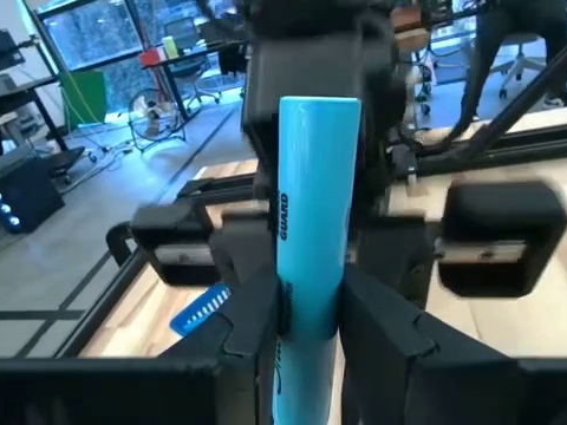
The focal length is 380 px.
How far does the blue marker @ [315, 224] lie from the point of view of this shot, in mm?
Its depth is about 87 millimeters.
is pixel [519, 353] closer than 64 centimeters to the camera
Yes
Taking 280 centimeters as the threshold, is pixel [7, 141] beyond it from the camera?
Yes
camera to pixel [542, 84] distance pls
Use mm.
About 508 millimeters from the camera.
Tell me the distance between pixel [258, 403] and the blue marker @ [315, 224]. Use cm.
Around 4.1 centimeters.
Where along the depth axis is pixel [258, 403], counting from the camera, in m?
Estimated at 0.058 meters.
